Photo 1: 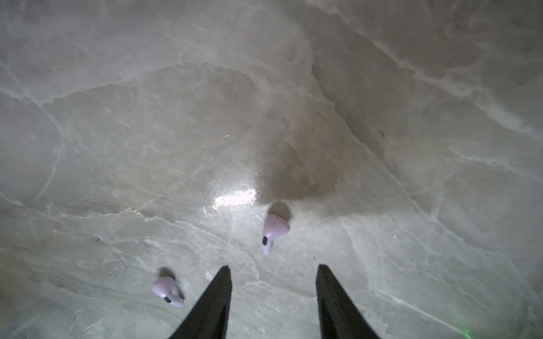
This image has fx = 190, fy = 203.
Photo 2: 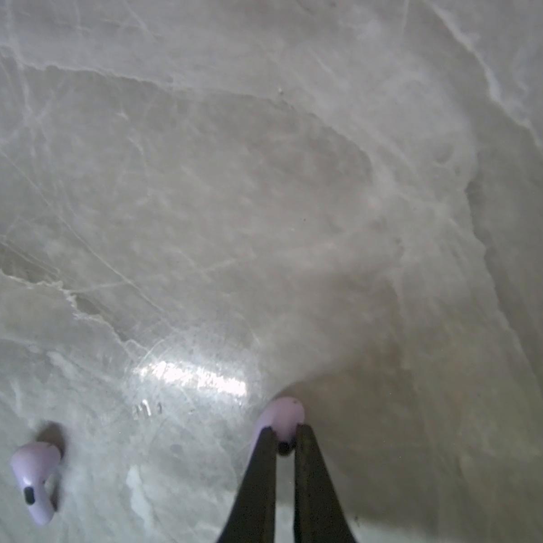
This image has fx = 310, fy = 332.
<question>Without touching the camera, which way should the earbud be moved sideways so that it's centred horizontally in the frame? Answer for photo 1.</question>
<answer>right</answer>
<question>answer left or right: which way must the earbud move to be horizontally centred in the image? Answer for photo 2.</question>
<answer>right</answer>
